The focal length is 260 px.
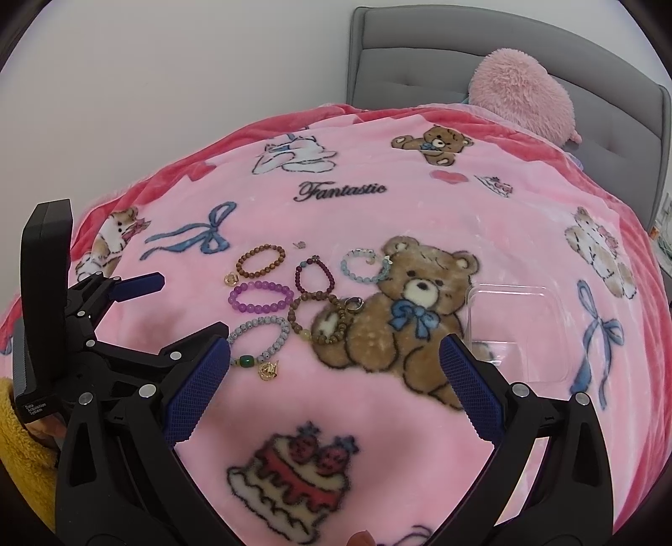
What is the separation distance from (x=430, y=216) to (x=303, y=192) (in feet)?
0.749

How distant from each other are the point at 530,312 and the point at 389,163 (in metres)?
0.420

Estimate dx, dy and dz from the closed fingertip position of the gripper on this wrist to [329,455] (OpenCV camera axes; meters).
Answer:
(-0.006, 0.119, 0.040)

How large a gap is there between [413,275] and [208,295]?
0.260 metres

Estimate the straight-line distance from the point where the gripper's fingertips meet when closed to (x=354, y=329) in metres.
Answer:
0.133

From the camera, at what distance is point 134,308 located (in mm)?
281

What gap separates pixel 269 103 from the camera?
897 mm

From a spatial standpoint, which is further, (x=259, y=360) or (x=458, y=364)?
(x=259, y=360)

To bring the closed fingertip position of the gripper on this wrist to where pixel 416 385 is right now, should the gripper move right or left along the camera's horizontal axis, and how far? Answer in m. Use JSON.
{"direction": "right", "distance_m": 0.074}

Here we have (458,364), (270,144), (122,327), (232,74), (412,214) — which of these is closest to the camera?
(458,364)

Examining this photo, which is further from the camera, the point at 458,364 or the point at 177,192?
the point at 177,192

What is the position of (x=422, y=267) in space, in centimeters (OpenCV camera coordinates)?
(11.3, 0.2, 32.0)

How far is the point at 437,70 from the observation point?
779mm

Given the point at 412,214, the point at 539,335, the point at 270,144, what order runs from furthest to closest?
the point at 270,144 → the point at 412,214 → the point at 539,335

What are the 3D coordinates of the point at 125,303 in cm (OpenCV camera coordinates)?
(-31.0, 5.6, 28.7)

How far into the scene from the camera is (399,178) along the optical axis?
1.573 ft

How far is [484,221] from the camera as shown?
378 mm

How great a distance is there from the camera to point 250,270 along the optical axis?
338 millimetres

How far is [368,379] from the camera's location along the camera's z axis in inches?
8.63

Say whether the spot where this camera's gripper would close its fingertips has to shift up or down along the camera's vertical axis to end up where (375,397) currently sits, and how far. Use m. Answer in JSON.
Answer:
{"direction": "down", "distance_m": 0.081}

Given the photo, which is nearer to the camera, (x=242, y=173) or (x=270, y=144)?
(x=242, y=173)

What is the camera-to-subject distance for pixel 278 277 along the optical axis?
0.326 metres

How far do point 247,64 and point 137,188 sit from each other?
25.39 inches

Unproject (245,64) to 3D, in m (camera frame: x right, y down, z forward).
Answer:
(-0.342, -0.774, 0.731)

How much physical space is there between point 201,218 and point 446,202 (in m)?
0.439

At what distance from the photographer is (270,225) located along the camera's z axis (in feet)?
1.322

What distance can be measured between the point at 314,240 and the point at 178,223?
0.270 meters
